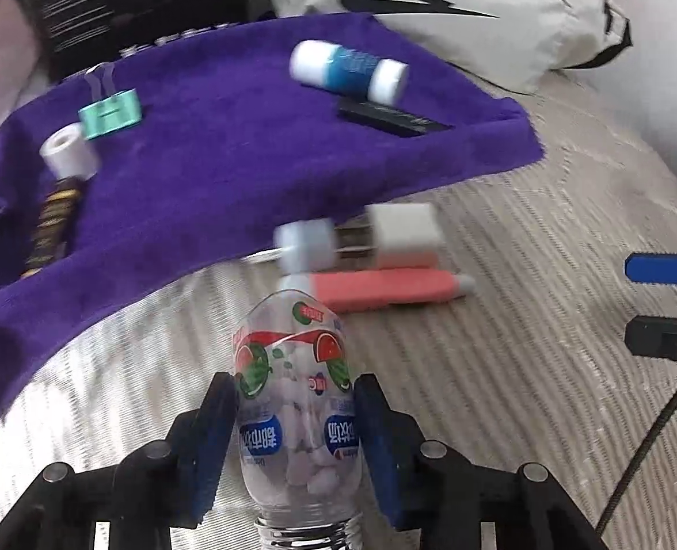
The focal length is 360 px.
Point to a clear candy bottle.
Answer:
[300, 411]

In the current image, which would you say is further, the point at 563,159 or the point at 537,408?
the point at 563,159

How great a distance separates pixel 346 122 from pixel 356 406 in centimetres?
18.2

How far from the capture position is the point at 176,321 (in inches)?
5.53

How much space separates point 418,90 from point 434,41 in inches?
3.60

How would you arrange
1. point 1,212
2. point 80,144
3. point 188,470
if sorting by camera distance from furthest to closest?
point 80,144 → point 1,212 → point 188,470

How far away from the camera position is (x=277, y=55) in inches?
10.25

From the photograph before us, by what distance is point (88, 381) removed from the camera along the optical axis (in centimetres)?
12.0

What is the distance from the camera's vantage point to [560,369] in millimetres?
145

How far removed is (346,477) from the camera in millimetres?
85

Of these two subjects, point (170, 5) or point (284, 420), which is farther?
point (170, 5)

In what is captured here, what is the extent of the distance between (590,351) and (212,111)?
0.277 metres

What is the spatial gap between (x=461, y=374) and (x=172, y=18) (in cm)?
37.6

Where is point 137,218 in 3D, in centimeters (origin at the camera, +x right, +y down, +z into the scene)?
(-10.3, -3.1, 16.1)

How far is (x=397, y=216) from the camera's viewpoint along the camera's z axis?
5.92 inches

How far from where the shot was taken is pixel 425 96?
24.2cm

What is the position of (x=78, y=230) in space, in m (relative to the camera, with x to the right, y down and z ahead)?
(-0.141, -0.026, 0.154)

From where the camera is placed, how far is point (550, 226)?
7.71 inches
